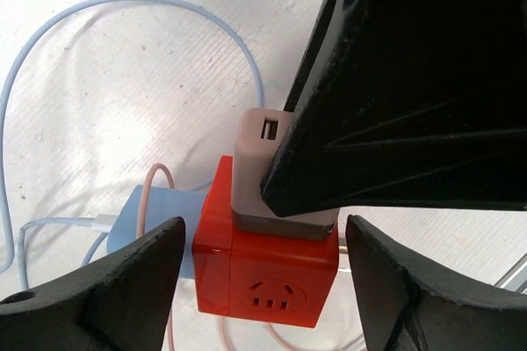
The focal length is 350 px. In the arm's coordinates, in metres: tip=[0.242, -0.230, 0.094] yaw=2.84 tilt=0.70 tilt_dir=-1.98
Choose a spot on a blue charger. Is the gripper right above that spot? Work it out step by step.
Blue charger: at (168, 202)
Where the gripper would land: (266, 220)
Error right in the picture: about -0.048 m
Error up in the picture: about 0.001 m
Picture right, in the arm's axes = (cos(yaw), sin(yaw)) = (cos(2.84), sin(2.84)) = (-0.955, 0.297)
Picture up, in the arm's axes = (-sin(yaw), cos(yaw)) = (-0.297, -0.955)
Move = error right * picture right + error up * picture up = -0.048 * (-0.955, 0.297) + 0.001 * (-0.297, -0.955) = (0.046, -0.015) m
Target = tip + move = (0.242, -0.230) + (0.046, -0.015) = (0.288, -0.245) m
Length of the move = sqrt(0.046^2 + (-0.015)^2) = 0.048 m
Lined up (within 0.02 m)? 0.048 >= 0.02, so no
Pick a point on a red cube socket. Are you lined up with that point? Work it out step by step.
Red cube socket: at (257, 276)
Where the gripper would land: (266, 220)
Error right in the picture: about -0.005 m
Error up in the picture: about -0.020 m
Picture right, in the arm's axes = (cos(yaw), sin(yaw)) = (cos(2.84), sin(2.84)) = (-0.955, 0.297)
Picture up, in the arm's axes = (-sin(yaw), cos(yaw)) = (-0.297, -0.955)
Move = error right * picture right + error up * picture up = -0.005 * (-0.955, 0.297) + (-0.020) * (-0.297, -0.955) = (0.011, 0.018) m
Target = tip + move = (0.242, -0.230) + (0.011, 0.018) = (0.253, -0.212) m
Length of the move = sqrt(0.011^2 + 0.018^2) = 0.021 m
Lined up (within 0.02 m)? 0.021 >= 0.02, so no
